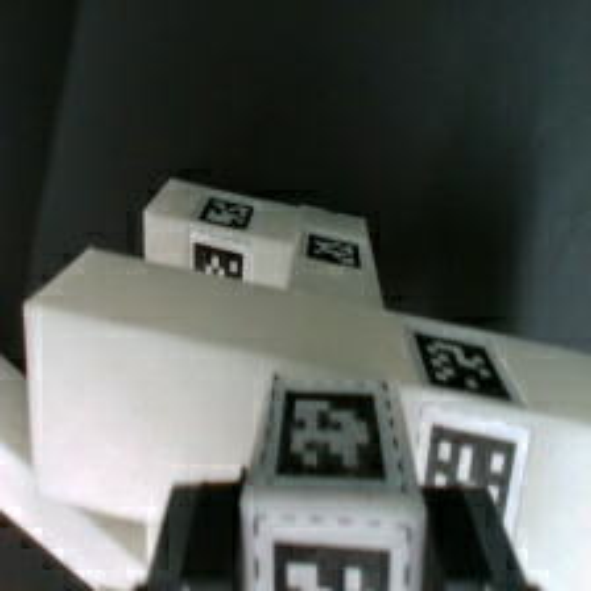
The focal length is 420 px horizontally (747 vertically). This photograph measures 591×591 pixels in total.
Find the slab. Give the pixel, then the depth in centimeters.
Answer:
[212,357], 9.9 centimeters

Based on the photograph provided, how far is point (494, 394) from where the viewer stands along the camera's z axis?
101 millimetres

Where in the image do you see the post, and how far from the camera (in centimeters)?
[331, 455], 7.2 centimeters

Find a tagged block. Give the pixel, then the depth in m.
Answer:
[259,233], 0.170 m

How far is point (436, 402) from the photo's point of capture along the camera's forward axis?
97mm

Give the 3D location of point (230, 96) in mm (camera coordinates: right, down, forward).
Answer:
(-31, -49, 186)

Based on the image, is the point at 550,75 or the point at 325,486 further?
the point at 550,75

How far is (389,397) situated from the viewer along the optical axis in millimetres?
83

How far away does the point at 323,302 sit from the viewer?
0.124 m

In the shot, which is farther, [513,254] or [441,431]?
[513,254]

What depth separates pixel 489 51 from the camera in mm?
176

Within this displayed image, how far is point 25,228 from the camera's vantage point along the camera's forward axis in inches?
8.00

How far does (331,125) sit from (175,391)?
11.0 centimetres

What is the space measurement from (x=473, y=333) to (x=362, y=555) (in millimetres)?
72

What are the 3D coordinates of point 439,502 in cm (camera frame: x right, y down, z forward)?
(2.4, 2.1, 7.2)

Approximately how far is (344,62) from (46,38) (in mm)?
133

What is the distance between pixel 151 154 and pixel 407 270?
0.123m

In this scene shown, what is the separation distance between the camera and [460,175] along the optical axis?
0.609ft

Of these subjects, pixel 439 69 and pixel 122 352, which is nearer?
pixel 122 352

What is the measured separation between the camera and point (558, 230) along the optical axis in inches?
7.37
